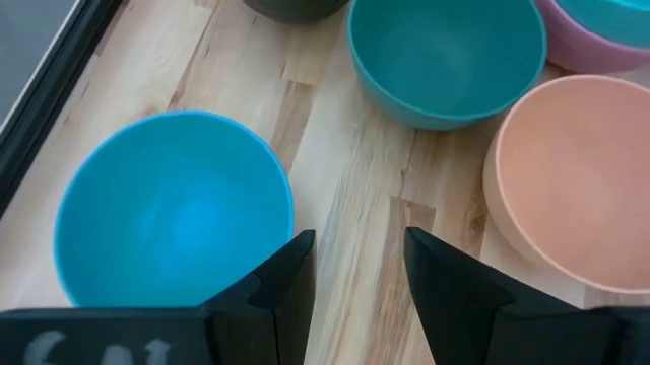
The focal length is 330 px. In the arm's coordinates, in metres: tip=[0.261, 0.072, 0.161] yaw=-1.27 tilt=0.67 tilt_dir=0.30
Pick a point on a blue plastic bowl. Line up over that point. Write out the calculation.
Blue plastic bowl: at (173, 208)
Going straight down, the gripper lands at: (340, 274)
Gap right in the picture ~ -0.137 m
Gap up in the picture ~ 0.050 m
Picture right, in the arm's axes = (cos(yaw), sin(yaw)) = (cos(-1.27), sin(-1.27)) = (0.296, -0.955)
Picture up, in the arm's axes = (-sin(yaw), cos(yaw)) = (0.955, 0.296)
Move = gap right * picture right + gap up * picture up = -0.137 * (0.296, -0.955) + 0.050 * (0.955, 0.296) = (0.007, 0.146) m
Goal = tip + move = (0.261, 0.072) + (0.007, 0.146) = (0.268, 0.218) m
Length of the move = sqrt(0.007**2 + 0.146**2) = 0.146 m
Lined up before moving (within 0.02 m)? 0.146 >= 0.02, so no
